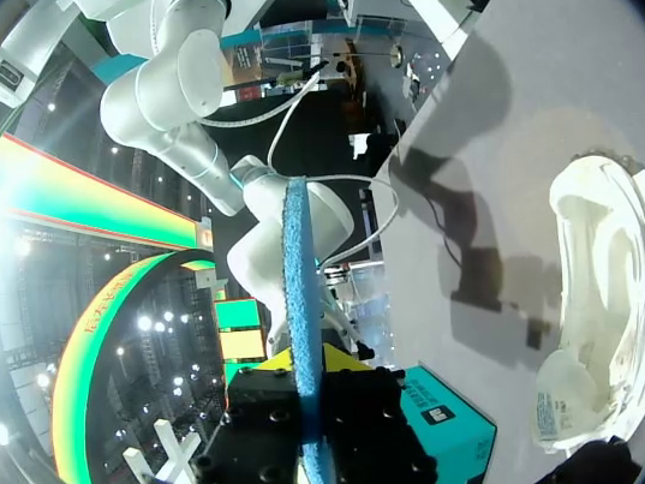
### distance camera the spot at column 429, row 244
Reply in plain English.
It's 53.8 centimeters away.

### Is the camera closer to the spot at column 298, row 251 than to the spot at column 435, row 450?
yes

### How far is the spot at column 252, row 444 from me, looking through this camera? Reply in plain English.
Roughly 5.3 centimeters.

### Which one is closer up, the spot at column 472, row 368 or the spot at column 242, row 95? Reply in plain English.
Should be the spot at column 472, row 368.

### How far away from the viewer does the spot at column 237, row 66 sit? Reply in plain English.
357.1 centimeters or so.

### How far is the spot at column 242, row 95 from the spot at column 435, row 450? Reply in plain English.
approx 495.3 centimeters

